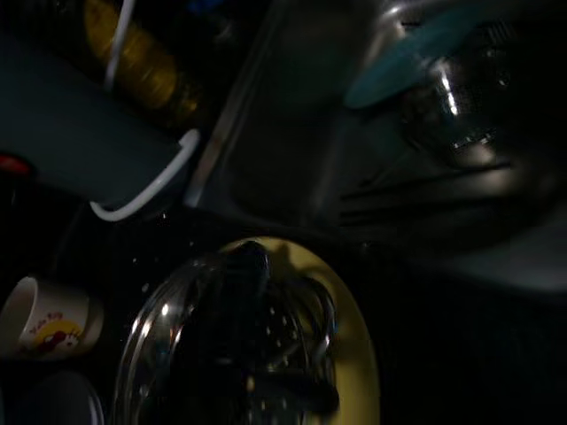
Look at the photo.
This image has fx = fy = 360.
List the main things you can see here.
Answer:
There is a metal sink with dishes in it, a cup with a cartoon on it, a yellow round item holding shiny metal and clear items, and a grey container with a white rim.
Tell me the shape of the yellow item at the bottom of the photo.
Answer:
It looks round, with a curved edge.
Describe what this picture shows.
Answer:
It is a dim view from above of a kitchen sink and a dark counter, with dishes in the sink and a cup and other kitchenware beside it.
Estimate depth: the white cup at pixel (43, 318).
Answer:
36.4 cm.
